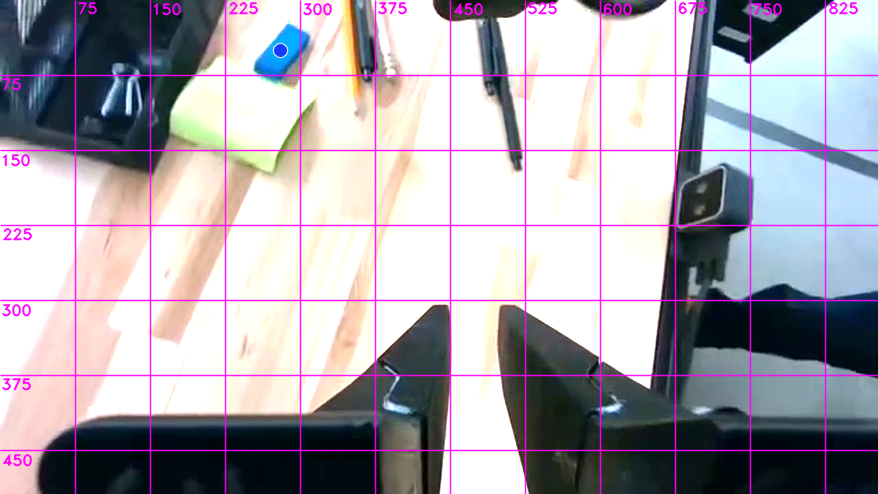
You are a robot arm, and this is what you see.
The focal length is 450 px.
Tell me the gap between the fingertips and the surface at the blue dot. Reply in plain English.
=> I'd put it at 30.8 centimetres.
